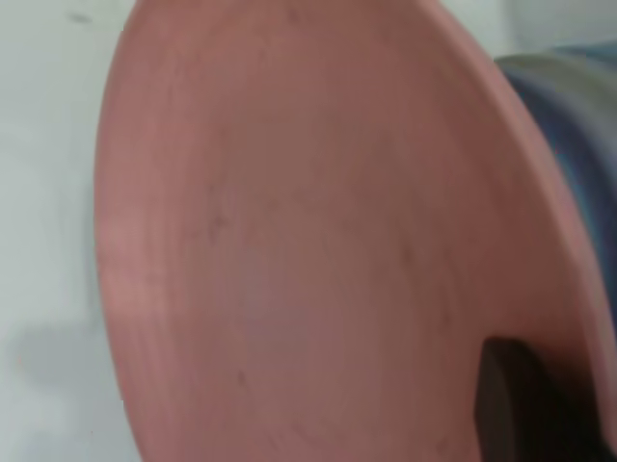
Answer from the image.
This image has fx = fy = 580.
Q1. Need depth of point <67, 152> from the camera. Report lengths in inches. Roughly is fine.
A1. 13 in.

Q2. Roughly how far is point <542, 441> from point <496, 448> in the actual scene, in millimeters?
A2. 7 mm.

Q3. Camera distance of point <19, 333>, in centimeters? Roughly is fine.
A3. 31 cm.

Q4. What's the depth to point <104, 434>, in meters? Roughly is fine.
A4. 0.32 m.

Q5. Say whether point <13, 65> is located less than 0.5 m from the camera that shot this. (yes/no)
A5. Yes.

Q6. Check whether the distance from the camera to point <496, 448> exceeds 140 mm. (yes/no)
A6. No.

